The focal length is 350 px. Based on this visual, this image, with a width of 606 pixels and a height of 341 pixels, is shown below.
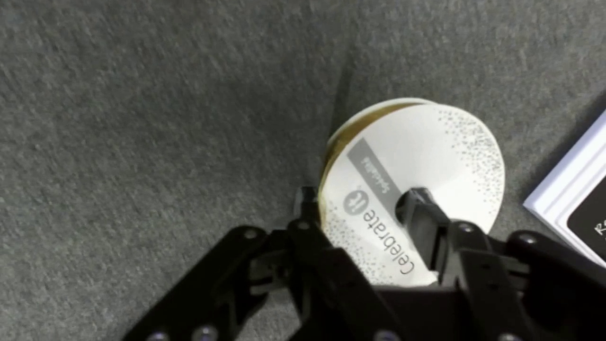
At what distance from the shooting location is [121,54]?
0.143m

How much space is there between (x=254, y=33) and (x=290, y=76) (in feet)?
0.079

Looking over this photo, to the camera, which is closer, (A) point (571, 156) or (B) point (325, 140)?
(B) point (325, 140)

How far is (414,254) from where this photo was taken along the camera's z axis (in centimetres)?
17.8

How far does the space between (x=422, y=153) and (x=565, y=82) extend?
0.345 ft

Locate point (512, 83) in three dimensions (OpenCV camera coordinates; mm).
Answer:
(112, -48, 186)

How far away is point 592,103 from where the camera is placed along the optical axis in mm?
202

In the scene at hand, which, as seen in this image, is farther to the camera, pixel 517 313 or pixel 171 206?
pixel 171 206

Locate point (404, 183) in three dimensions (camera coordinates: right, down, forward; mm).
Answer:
(48, 6, 165)

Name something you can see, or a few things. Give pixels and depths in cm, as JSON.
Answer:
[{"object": "black-topped box", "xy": [580, 204], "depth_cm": 20.6}]

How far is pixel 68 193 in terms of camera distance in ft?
0.518

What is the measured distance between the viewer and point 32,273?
0.167 meters

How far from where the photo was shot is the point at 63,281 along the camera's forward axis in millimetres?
172

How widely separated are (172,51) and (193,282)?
0.100 m

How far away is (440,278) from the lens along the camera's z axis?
0.437 ft

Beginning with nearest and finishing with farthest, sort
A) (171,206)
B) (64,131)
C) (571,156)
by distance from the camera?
(64,131)
(171,206)
(571,156)

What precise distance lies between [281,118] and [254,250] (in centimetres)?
7.7

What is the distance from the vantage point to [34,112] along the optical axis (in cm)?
14.4
